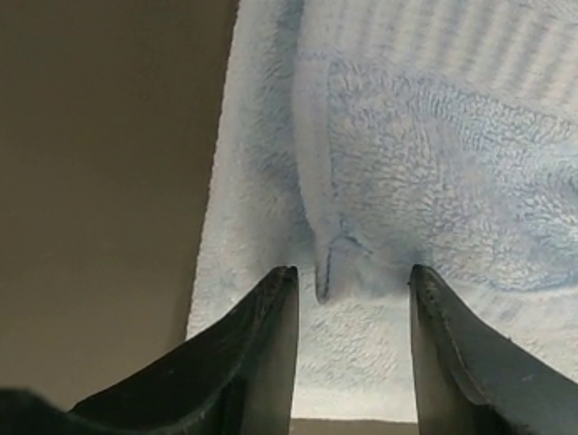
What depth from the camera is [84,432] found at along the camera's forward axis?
4.1 centimetres

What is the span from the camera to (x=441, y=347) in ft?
0.315

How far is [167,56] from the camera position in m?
0.128

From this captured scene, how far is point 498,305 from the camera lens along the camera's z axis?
173 mm

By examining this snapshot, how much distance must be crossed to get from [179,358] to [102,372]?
85mm

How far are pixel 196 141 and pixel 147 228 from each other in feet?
0.079

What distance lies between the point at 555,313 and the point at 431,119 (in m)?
0.075

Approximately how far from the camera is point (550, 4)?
12.9 cm

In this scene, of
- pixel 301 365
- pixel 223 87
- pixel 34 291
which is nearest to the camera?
pixel 223 87

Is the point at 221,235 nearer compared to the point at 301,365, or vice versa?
the point at 221,235

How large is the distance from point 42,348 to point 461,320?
0.348 ft

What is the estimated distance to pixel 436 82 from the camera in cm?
13.6

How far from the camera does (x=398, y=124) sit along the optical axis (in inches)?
5.47

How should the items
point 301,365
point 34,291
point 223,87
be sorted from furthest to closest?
point 301,365 → point 34,291 → point 223,87

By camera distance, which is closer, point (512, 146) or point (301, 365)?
point (512, 146)

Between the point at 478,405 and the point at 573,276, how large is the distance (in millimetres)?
112

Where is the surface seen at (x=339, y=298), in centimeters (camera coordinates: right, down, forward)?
(1.3, 2.0, 16.5)

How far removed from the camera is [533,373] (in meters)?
0.085

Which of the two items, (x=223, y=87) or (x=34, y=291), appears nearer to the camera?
(x=223, y=87)

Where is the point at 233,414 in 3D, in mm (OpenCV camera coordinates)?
(-6, 22, 75)

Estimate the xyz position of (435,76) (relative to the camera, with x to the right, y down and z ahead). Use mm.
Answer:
(31, -30, 135)

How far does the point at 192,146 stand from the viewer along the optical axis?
0.458 feet

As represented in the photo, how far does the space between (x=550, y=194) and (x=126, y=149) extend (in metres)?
0.100
